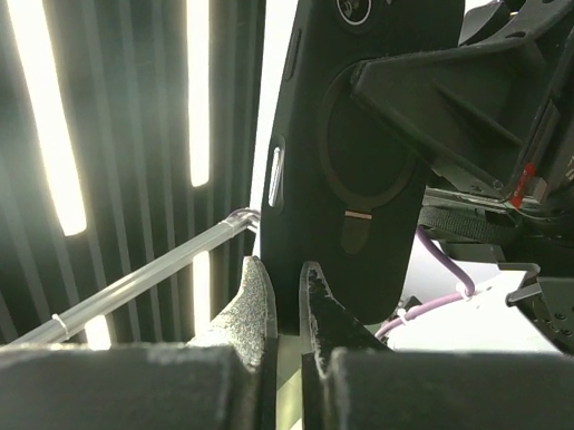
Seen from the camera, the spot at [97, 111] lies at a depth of 213 cm.
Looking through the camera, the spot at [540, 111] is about 18 cm away.
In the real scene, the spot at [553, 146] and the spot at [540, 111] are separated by 2 cm, point to point.
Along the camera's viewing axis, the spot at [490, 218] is 28 cm out.
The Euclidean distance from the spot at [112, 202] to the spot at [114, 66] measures 71 cm.
